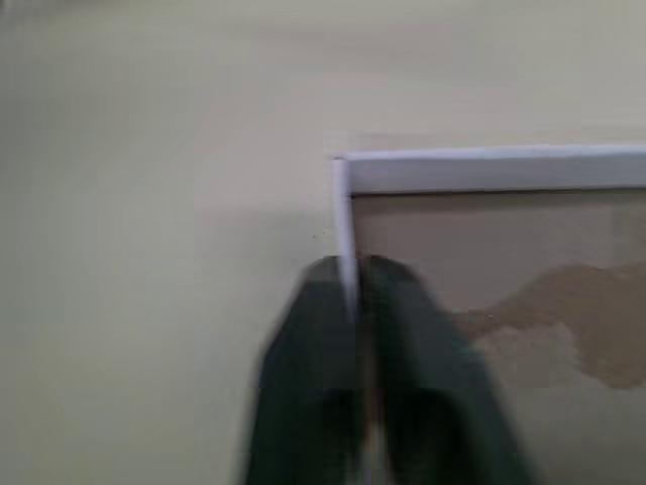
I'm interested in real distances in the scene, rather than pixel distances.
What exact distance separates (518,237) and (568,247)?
14 millimetres

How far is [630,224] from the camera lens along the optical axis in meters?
0.108

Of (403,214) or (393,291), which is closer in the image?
(393,291)

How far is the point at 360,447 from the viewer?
0.068m

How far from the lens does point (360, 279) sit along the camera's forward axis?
0.086m

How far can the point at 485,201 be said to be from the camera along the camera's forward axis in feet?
0.353

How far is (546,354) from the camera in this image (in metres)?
0.096

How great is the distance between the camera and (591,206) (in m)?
0.107

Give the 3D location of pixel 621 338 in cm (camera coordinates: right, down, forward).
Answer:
(7.7, 2.5, 10.0)

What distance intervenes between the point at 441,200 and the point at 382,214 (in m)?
0.017

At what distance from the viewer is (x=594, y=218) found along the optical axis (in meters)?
0.107

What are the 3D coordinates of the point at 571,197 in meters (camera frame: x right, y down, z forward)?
(0.069, -0.012, 0.108)

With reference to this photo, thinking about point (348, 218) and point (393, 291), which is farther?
point (348, 218)

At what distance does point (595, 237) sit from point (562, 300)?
21 mm

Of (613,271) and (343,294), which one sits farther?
(613,271)

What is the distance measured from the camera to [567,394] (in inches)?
3.70

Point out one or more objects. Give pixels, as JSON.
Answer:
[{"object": "white box", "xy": [485, 170]}]
